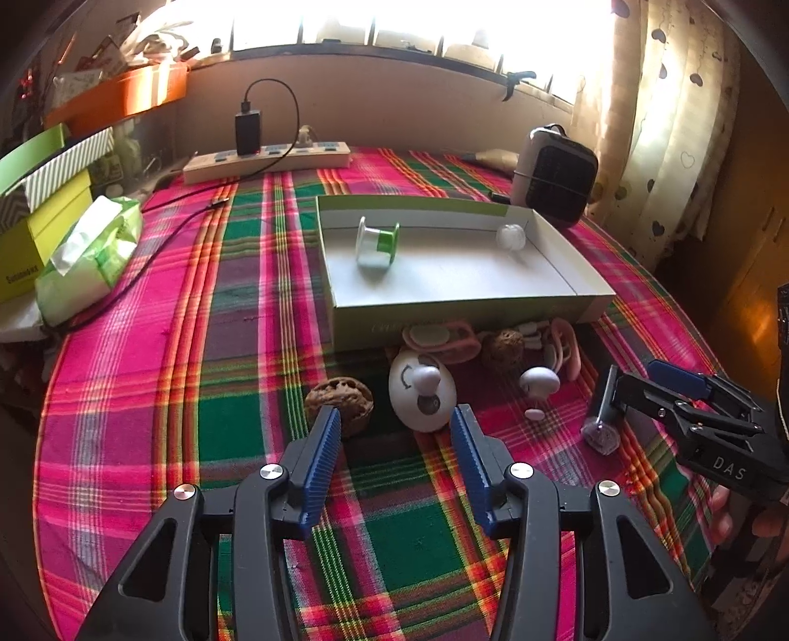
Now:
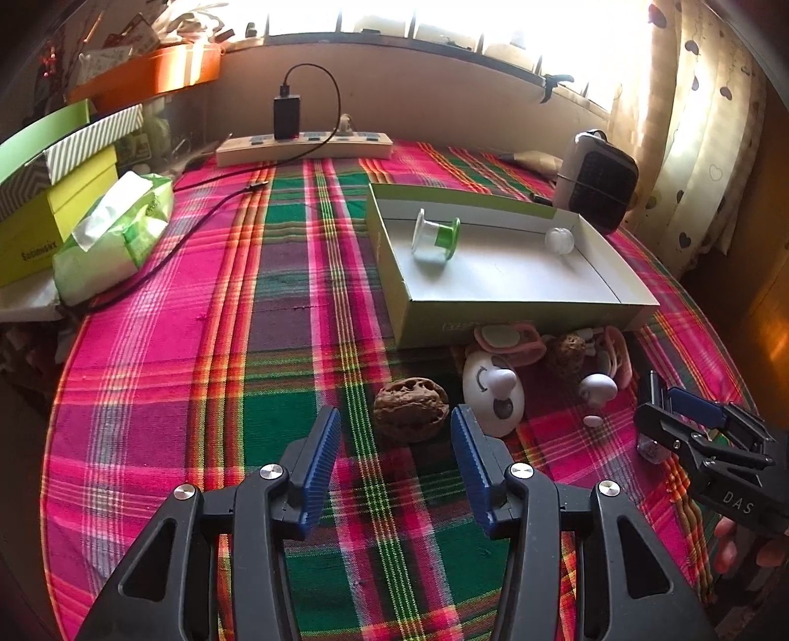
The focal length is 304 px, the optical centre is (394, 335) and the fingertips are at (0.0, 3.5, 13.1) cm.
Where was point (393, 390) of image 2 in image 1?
[320, 389]
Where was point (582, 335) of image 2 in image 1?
[522, 329]
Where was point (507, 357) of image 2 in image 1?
[440, 355]
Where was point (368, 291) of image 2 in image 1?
[311, 300]
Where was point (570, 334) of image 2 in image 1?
[508, 329]
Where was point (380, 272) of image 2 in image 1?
[323, 281]
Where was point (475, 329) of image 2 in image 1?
[403, 330]
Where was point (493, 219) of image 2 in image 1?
[443, 221]
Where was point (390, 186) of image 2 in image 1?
[340, 196]
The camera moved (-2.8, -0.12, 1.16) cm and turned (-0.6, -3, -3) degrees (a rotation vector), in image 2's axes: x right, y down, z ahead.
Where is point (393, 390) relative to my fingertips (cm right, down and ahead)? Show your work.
Match in image 1: (320, 389)
Lens distortion: small
Without the rotation = (320, 389) rotated by (0.6, 3, 3) degrees = (334, 382)
Parallax in x = 334 - 393 = -59 px
Pixels from centre = 334 - 394 = -60 px
Depth = (focal length * move right - pixels from centre * move ahead) / parallax = (304 * (-2.8) - (-60) * 1.16) / (-59) = (-851.2 - (-69.6)) / (-59) = -781.6 / (-59) = 13.2 cm
Right of the camera = (x - centre x) * depth / focal length = (393 - 394) * 13.2 / 304 = 0.0 cm
Down from the camera = (y - centre y) * depth / focal length = (390 - 335) * 13.2 / 304 = 2.4 cm
Offset = (right, down, depth) - fingertips = (0.0, 2.4, 13.2) - (0.0, 3.5, 13.1) = (0.0, -1.1, 0.1) cm
Is that point where the fingertips would close? yes
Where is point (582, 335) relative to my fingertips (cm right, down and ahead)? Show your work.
Match in image 1: (522, 329)
Lens distortion: too large to triangulate
Depth by eye ~ 17.7 cm
Right of the camera ~ 12.7 cm
Down from the camera ~ 0.0 cm
Offset = (right, down, depth) - fingertips = (12.7, 0.0, 17.7) - (0.0, 3.5, 13.1) = (12.7, -3.5, 4.6) cm
Is that point where the fingertips would close? no
